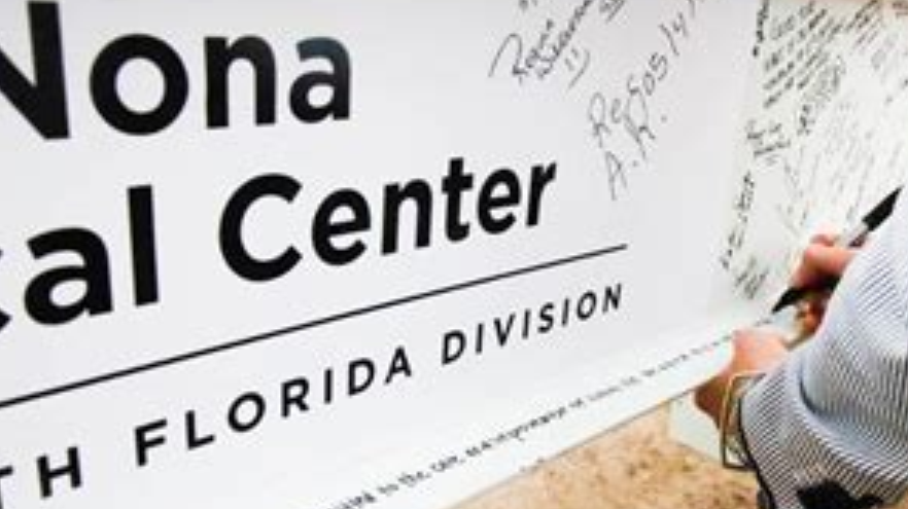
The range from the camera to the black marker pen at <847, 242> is 87 centimetres.
